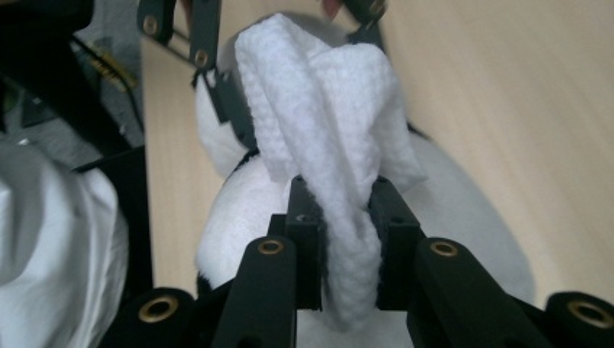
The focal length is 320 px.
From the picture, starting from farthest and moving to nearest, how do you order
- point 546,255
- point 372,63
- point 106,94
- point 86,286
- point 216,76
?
1. point 106,94
2. point 86,286
3. point 546,255
4. point 216,76
5. point 372,63

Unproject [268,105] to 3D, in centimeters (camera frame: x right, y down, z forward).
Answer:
(-1.2, -2.1, 9.8)

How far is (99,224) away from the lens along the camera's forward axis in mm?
328

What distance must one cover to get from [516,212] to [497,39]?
0.165m

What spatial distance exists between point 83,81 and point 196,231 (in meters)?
0.328

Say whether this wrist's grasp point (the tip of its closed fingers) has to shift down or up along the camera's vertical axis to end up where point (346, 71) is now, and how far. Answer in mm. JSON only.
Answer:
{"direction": "up", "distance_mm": 36}

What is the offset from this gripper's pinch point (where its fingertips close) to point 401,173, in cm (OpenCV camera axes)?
(2.6, -0.7, 0.3)

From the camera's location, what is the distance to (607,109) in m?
0.250

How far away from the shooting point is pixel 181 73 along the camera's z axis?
1.038 feet

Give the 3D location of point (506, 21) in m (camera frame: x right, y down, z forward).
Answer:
(0.189, -0.145, 0.296)

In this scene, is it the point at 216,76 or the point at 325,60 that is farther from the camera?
the point at 216,76

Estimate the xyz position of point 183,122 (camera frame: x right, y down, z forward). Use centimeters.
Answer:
(-11.5, -4.8, 29.3)

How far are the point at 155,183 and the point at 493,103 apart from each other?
0.969ft

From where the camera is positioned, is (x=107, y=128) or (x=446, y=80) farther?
(x=107, y=128)

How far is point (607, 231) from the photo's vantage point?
0.216m

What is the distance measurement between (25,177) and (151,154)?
15.1cm

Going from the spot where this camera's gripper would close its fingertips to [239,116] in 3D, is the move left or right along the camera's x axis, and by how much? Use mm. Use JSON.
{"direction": "left", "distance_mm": 40}

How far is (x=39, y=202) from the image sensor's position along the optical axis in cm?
30.8

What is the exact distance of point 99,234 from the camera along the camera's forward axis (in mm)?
320

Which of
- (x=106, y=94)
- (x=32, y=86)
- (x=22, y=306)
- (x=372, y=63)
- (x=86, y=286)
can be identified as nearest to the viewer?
(x=372, y=63)

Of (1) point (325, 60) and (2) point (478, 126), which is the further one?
(2) point (478, 126)

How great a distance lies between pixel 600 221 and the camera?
0.720ft

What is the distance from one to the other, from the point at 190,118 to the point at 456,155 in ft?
0.773

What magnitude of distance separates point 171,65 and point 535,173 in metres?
0.342

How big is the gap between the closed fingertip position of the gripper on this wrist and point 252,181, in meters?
0.030

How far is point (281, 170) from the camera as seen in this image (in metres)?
0.108

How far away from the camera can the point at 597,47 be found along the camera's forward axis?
274 mm
